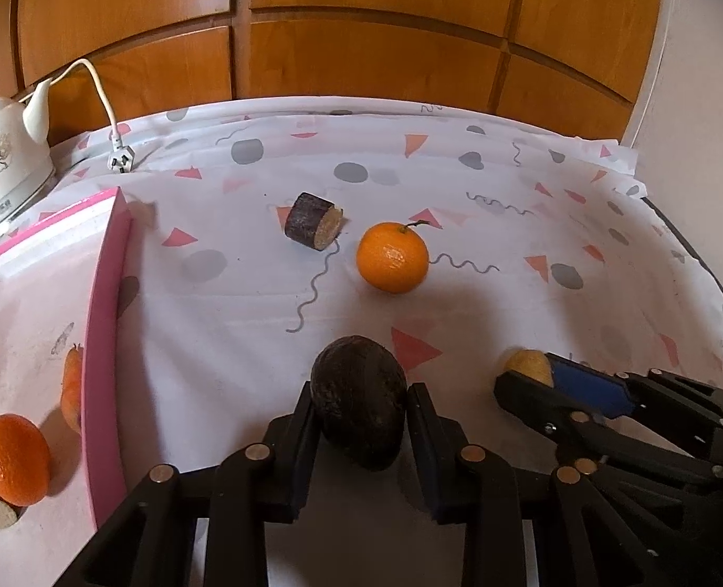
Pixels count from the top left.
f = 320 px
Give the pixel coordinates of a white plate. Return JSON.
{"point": null}

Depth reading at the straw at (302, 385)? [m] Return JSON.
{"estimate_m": null}

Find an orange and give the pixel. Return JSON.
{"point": [393, 263]}

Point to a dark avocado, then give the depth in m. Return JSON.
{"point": [358, 397], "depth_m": 0.094}

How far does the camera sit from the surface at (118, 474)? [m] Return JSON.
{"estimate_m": 0.082}

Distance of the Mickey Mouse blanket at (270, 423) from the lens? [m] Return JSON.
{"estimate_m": null}

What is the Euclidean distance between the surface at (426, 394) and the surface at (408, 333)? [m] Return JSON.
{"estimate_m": 0.058}

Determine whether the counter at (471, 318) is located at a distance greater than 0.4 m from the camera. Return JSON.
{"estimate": false}

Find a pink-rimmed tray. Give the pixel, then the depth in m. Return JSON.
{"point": [104, 334], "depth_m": 0.115}

